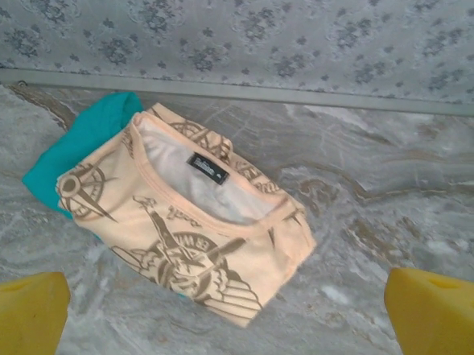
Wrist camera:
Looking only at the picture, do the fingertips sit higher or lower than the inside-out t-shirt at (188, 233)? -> In the picture, the fingertips appear lower than the inside-out t-shirt at (188, 233).
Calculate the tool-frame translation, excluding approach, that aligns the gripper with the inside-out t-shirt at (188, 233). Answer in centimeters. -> It's 3.3 cm to the left and 11.0 cm down.
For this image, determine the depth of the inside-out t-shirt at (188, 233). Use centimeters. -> Maybe 29.6 cm.
